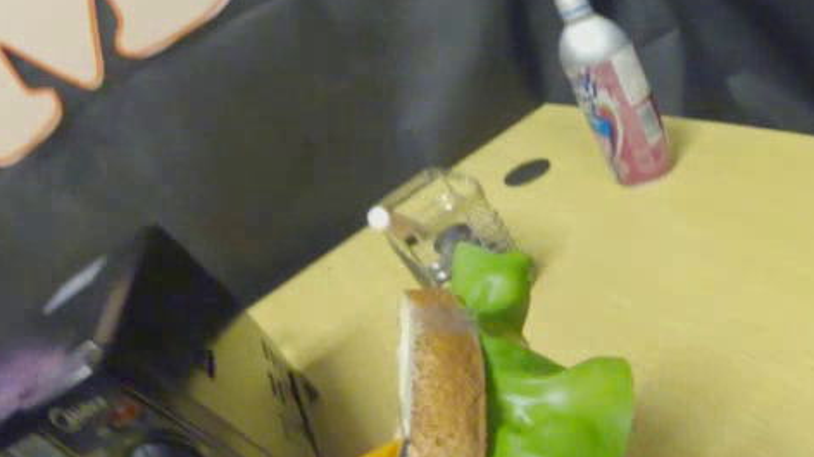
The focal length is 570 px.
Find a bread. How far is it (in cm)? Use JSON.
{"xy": [438, 347], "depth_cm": 11.6}
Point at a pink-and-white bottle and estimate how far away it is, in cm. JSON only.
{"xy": [599, 62], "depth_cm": 40.2}
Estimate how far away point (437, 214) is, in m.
0.369
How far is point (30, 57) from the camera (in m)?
0.451
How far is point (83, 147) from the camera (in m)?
0.516
